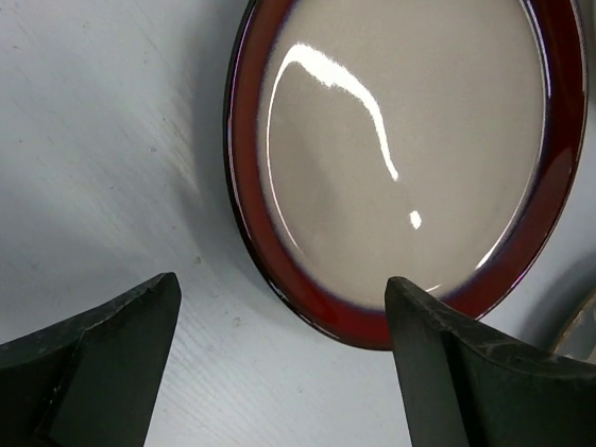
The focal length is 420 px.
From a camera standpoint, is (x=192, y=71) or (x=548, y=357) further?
(x=192, y=71)

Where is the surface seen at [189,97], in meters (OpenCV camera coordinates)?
(-0.040, -0.047, 0.156)

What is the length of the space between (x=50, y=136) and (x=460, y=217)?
0.648 ft

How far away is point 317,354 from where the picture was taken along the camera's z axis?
0.206 m

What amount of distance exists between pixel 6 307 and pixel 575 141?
0.916 feet

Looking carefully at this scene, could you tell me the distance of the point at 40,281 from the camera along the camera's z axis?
0.476 feet

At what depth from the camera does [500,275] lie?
22.9 centimetres

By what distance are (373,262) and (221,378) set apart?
0.300 ft

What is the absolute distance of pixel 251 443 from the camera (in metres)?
0.199

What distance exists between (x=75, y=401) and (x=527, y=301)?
0.277m

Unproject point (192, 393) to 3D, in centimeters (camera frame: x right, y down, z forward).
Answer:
(-4.6, 7.5, 18.0)

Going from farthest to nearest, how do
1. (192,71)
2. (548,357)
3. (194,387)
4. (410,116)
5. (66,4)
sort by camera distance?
(410,116) > (194,387) > (192,71) > (66,4) > (548,357)

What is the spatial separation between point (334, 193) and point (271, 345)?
0.076 meters

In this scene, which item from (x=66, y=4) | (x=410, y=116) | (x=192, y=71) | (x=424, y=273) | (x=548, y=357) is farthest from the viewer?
(x=424, y=273)

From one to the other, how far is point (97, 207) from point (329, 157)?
0.097 m

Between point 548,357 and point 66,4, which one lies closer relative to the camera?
point 548,357

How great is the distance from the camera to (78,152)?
14.3 cm

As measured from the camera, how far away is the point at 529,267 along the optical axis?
23.2 cm

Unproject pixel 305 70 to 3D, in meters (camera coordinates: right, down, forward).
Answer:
(0.003, -0.063, 0.174)

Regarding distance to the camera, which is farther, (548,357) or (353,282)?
(353,282)

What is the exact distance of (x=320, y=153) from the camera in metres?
0.184

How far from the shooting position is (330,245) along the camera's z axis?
196 mm

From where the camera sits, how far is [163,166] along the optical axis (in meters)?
0.156
